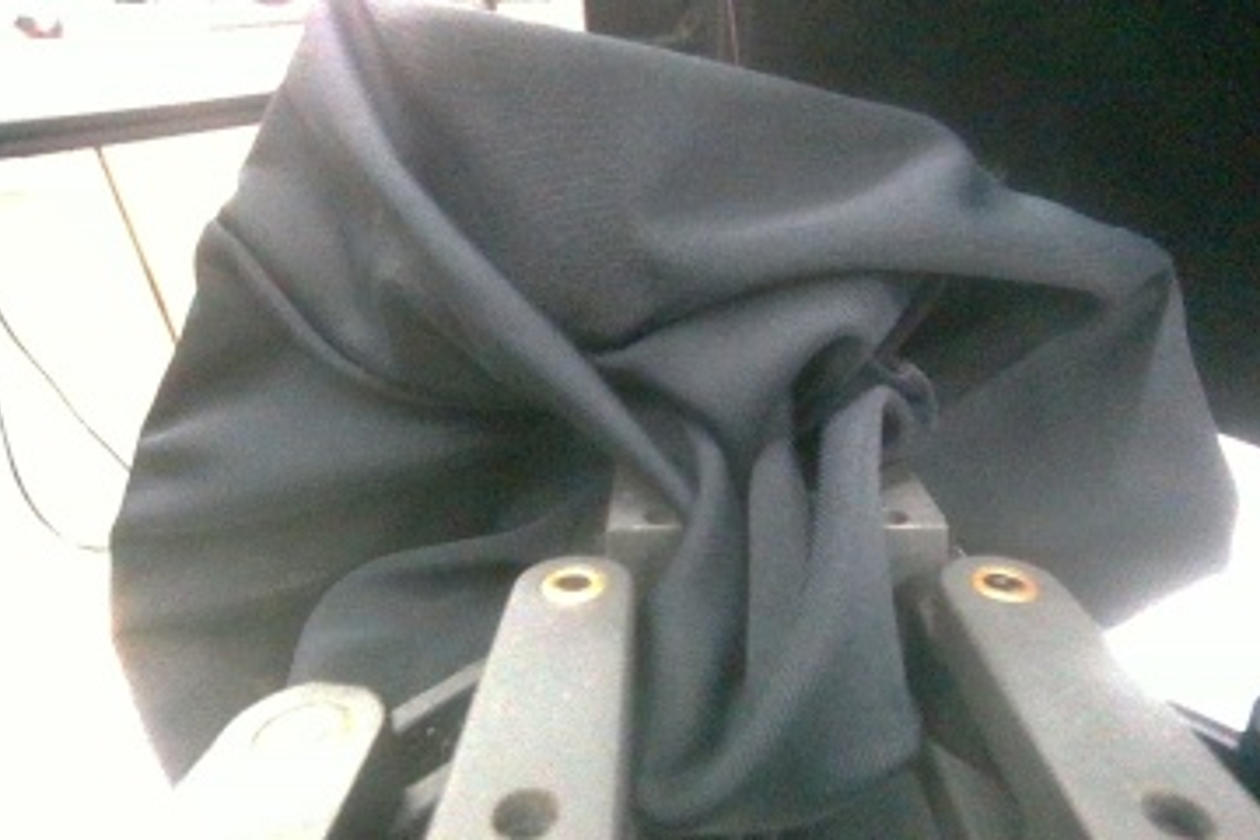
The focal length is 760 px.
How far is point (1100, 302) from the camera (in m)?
0.10
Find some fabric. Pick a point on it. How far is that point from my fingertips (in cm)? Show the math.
Where the fingertips would meet: at (741, 463), depth: about 11.2 cm
Fabric: at (582, 253), depth: about 9.0 cm
Ahead = object depth - fingertip depth = 9.0 - 11.2 = -2.2 cm
Right of the fingertips: about -2.1 cm
Down from the fingertips: about -2.6 cm
Straight-line distance = sqrt(ahead^2 + right^2 + down^2) = sqrt((-2.2)^2 + (-2.1)^2 + (-2.6)^2) = 4.0 cm
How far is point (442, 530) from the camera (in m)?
0.11
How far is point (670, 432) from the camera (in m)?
0.09
